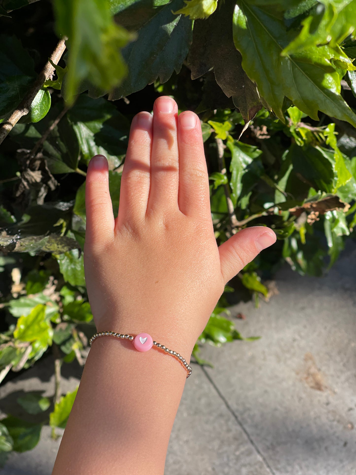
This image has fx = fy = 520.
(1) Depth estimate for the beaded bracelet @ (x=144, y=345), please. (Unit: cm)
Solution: 22.4
